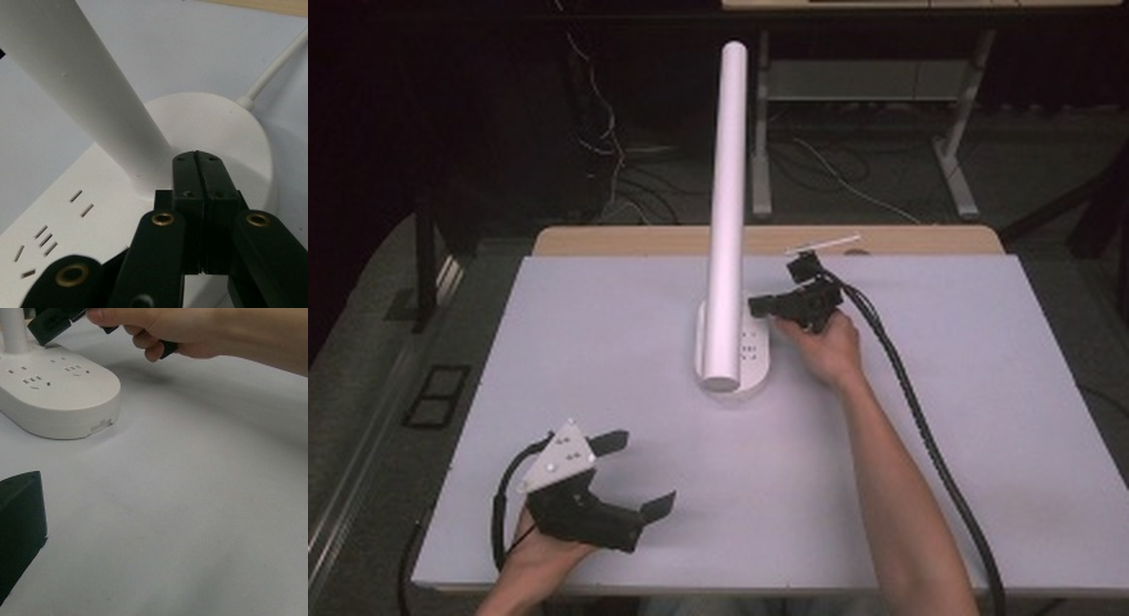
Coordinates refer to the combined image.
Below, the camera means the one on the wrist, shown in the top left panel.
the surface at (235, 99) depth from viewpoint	175 millimeters.
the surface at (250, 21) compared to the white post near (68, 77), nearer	The white post near (68, 77).
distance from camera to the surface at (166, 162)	101 millimeters.
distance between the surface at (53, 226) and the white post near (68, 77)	89 millimeters.
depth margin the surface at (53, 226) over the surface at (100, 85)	58 millimeters.
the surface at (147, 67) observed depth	232 millimeters.
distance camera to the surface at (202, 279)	85 millimeters.
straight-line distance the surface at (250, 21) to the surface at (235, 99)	78 millimeters.
